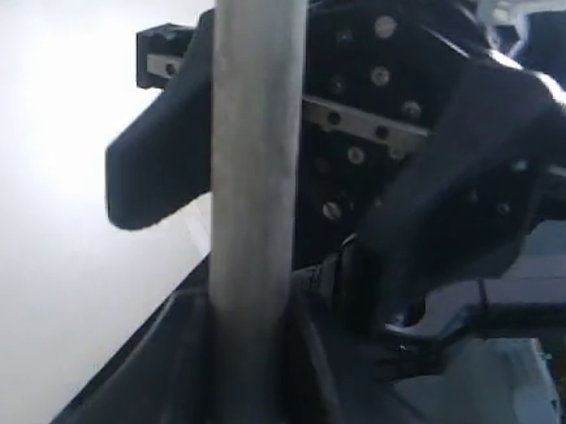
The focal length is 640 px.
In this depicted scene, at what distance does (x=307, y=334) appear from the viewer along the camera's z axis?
0.327ft

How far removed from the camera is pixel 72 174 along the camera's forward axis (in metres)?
0.44

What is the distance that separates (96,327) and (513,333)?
26.2cm

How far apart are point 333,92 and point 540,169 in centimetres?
6.1

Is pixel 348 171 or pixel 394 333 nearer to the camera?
pixel 348 171

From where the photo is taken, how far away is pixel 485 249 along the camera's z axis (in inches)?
6.12

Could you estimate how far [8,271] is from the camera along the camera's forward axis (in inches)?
14.81

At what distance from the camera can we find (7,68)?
41.5cm

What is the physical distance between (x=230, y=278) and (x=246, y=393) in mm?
19

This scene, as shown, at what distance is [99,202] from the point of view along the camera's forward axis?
17.98 inches

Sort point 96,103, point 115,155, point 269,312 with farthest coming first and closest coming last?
point 96,103 > point 115,155 > point 269,312

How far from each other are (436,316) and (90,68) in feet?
1.02

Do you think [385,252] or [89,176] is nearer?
[385,252]

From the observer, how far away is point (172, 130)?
15.7 centimetres

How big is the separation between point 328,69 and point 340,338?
101 mm

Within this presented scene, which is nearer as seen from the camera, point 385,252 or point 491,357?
point 385,252

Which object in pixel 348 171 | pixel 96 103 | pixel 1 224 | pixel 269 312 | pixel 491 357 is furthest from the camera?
pixel 491 357

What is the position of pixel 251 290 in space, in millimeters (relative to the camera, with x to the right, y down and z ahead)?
(-5, 12, 101)

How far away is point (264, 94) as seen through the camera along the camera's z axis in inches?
3.60

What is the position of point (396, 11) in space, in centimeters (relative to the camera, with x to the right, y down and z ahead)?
(3.0, -5.3, 16.9)

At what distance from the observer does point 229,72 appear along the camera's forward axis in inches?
3.60

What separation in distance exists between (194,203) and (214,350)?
0.46 m

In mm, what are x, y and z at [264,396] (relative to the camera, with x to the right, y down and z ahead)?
(-3, 29, 106)
